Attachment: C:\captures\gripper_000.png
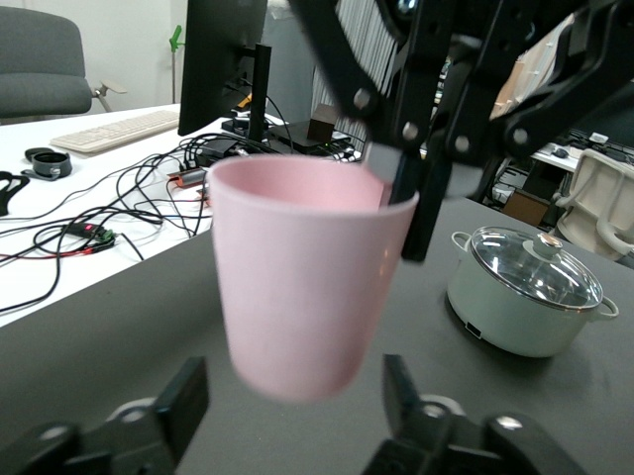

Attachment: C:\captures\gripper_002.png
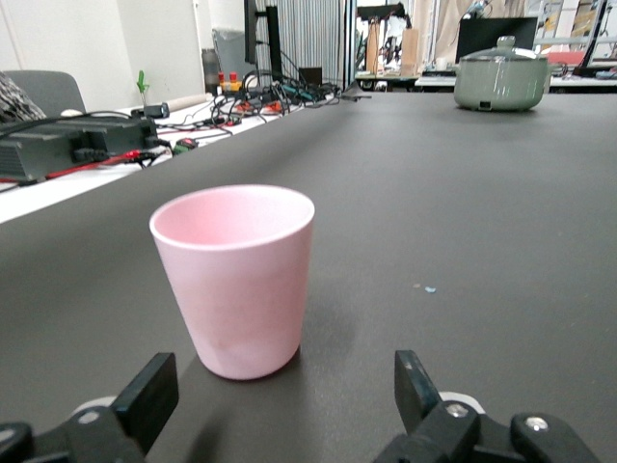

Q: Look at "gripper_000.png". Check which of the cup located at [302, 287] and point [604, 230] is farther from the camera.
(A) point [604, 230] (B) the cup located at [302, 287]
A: (A)
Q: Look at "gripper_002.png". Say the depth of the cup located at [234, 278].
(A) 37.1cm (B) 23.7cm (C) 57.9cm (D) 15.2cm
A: (D)
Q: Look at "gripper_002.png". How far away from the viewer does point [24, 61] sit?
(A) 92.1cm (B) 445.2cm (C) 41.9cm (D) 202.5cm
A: (D)
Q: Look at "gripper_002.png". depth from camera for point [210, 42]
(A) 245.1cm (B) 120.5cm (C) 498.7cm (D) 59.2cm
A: (A)
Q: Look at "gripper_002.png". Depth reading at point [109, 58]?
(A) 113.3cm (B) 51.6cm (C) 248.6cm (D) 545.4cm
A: (C)
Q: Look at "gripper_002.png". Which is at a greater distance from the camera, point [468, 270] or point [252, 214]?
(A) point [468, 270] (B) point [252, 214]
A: (A)
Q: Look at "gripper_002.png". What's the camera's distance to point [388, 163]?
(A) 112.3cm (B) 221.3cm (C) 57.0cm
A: (C)
